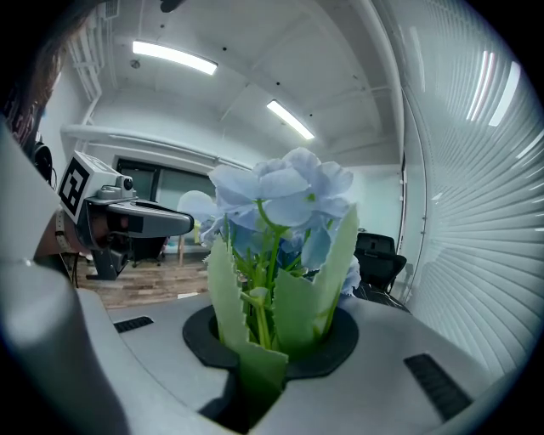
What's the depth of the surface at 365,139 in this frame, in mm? 2481 millimetres.
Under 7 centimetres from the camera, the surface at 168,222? No.
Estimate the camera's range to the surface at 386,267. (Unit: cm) 72.3 centimetres.
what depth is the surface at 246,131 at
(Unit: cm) 281.8 centimetres.
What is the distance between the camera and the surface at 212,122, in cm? 226.2 centimetres.
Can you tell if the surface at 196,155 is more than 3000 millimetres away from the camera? No.
